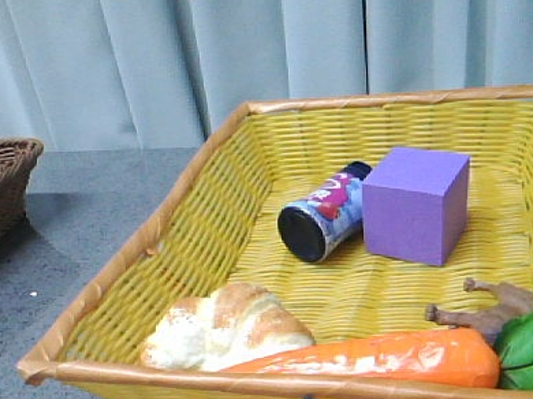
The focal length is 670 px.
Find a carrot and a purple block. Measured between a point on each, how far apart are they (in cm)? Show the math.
Carrot: pixel (457, 357), depth ≈ 30.1 cm
Purple block: pixel (414, 193), depth ≈ 45.2 cm
Difference in the image plane ≈ 9.6 cm
Depth difference = 45.2 - 30.1 = 15.1 cm
Straight-line distance = sqrt(difference in the image plane^2 + depth difference^2) = sqrt(9.6^2 + 15.1^2) = 17.9 cm
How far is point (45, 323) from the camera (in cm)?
48.7
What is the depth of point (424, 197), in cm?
45.0
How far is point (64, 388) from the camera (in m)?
0.417
